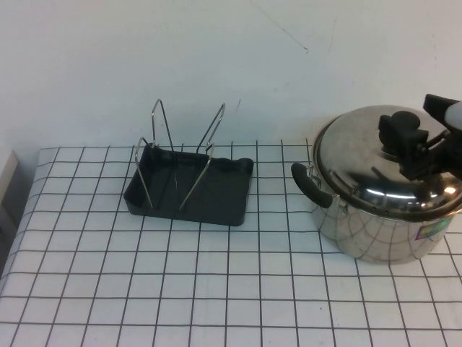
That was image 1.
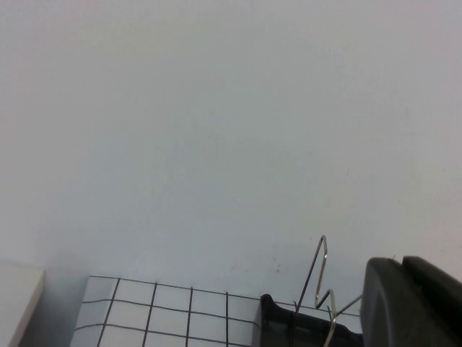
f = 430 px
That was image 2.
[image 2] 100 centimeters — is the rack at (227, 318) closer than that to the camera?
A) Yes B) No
A
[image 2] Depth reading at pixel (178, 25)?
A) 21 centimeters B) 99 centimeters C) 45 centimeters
C
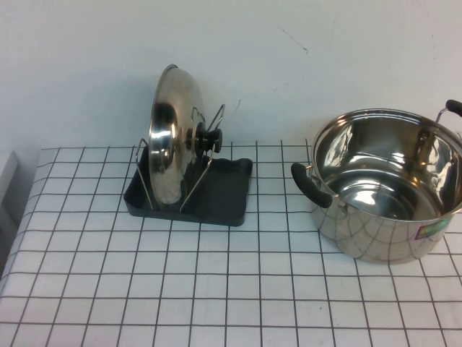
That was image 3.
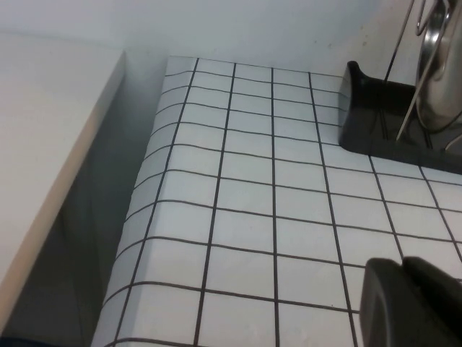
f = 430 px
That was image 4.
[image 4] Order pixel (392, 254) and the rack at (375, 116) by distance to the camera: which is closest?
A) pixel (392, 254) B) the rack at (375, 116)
A
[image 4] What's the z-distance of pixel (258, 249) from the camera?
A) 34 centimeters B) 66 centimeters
A
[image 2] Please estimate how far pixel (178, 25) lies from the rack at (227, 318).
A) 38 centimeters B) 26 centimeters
A
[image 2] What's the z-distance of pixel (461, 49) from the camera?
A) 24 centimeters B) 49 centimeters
B
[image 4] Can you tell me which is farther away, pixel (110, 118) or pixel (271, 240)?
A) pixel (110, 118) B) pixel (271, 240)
A
